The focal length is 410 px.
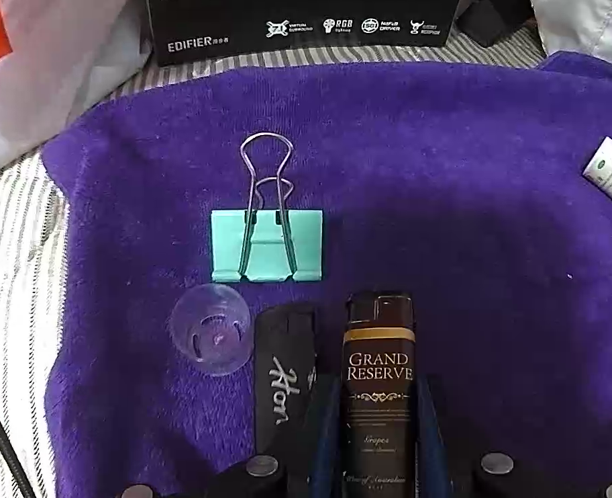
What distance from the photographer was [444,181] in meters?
0.189

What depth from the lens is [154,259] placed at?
0.496 ft

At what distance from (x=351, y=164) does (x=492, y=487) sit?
0.156 meters

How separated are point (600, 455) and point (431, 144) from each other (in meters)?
0.169

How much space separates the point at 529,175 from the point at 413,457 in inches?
6.50

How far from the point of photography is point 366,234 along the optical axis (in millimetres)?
171

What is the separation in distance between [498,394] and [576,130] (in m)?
0.186

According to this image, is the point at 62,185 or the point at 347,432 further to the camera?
the point at 62,185

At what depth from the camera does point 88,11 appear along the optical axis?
17.4 centimetres

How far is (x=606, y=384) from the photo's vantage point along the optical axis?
0.432 ft

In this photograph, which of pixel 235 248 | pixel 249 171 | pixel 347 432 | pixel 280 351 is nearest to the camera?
pixel 347 432

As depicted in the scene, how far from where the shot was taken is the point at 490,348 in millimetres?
143

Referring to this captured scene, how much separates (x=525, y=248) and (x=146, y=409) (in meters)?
0.169

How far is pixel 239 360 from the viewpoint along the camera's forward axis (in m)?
0.140

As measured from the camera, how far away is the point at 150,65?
0.825ft

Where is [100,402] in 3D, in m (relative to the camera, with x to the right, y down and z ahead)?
(-0.063, 0.043, 0.106)

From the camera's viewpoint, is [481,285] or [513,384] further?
[481,285]

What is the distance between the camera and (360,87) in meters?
0.189

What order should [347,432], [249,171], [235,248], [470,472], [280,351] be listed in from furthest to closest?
[249,171]
[235,248]
[280,351]
[347,432]
[470,472]

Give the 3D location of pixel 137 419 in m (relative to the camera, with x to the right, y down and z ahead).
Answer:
(-0.055, 0.051, 0.114)

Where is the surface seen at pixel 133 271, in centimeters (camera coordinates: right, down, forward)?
(-6.4, 0.7, 14.3)

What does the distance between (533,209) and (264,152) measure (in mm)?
135

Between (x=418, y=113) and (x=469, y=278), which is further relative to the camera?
(x=418, y=113)
